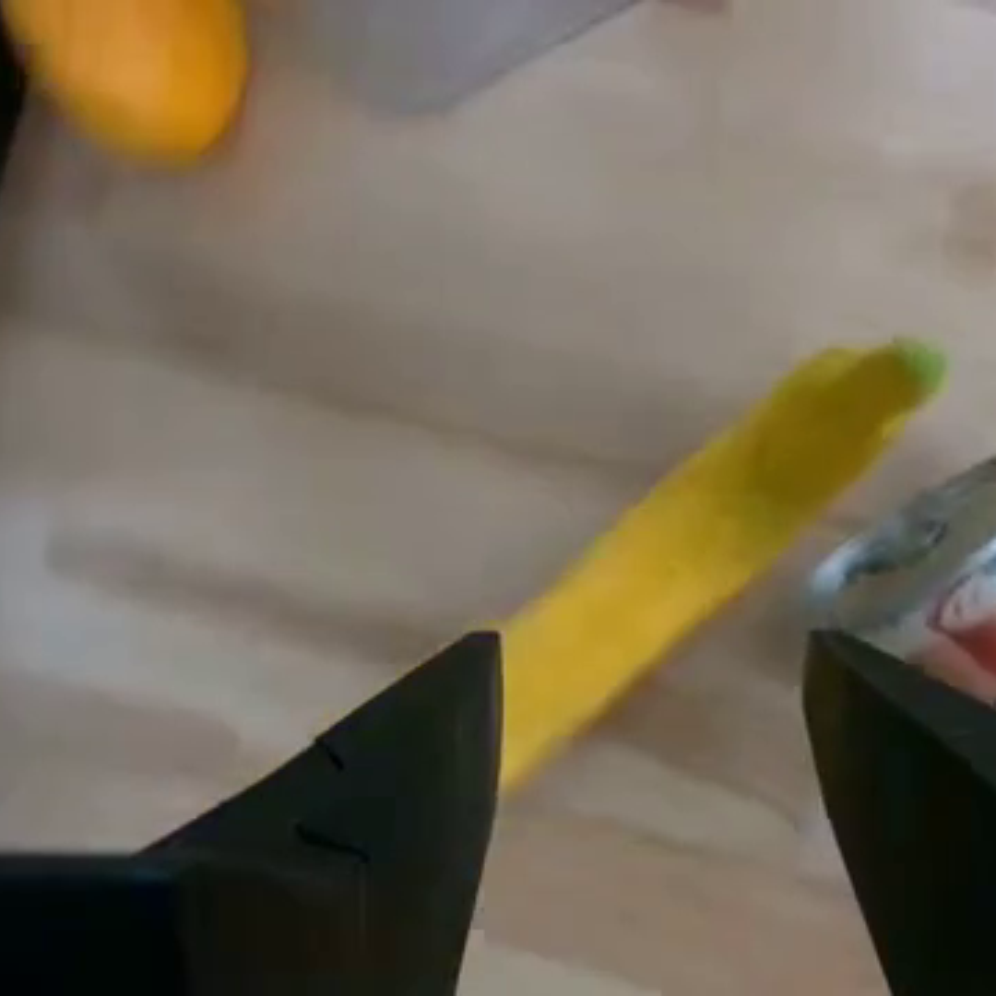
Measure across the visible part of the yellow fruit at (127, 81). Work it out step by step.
Physical span ≈ 5.4 cm
Edges: (34, 81), (244, 81)
Span in the image = 244 − 34 = 210 px
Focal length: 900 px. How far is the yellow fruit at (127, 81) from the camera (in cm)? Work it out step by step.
Distance from the camera = focal length × physical span ÷ span in the image = 900 × 5.4 ÷ 210 = 23.1 cm
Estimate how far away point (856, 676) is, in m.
0.090
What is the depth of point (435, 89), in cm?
27.3
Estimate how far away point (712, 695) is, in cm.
26.1
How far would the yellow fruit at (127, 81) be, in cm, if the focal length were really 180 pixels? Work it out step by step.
Distance from the camera = focal length × physical span ÷ span in the image = 180 × 5.4 ÷ 210 = 4.6 cm
